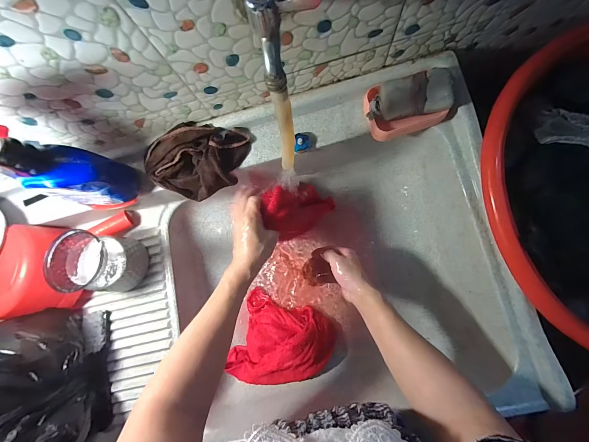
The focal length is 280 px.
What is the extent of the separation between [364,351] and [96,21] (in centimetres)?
65.7

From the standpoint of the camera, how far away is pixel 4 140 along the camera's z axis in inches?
12.61

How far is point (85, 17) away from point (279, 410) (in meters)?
0.63

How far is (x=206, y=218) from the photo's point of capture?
65.6 centimetres

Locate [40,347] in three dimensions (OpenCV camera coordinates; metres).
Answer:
(-0.390, 0.194, 0.424)

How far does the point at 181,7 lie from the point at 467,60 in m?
0.52

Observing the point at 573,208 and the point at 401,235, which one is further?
the point at 401,235

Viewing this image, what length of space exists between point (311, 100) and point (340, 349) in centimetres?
51.5

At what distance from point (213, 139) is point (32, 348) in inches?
16.64

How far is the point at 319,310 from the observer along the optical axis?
64.2 cm

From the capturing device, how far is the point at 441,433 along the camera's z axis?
0.33 meters

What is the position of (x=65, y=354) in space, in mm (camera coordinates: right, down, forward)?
(-370, 217, 446)

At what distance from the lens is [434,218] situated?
0.57 meters

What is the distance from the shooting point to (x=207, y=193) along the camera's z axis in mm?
511

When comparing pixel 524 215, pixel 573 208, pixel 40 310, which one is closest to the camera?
pixel 573 208

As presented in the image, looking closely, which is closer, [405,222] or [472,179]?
[472,179]

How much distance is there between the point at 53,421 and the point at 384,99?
0.70 metres

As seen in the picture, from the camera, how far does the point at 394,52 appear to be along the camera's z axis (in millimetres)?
429

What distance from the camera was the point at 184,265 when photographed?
59.6 cm

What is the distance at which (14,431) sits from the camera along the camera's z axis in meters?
0.37

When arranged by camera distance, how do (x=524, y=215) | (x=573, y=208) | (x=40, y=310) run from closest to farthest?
1. (x=573, y=208)
2. (x=524, y=215)
3. (x=40, y=310)

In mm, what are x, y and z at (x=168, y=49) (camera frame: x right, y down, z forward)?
(-149, -201, 324)

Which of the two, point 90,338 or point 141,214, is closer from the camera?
point 90,338
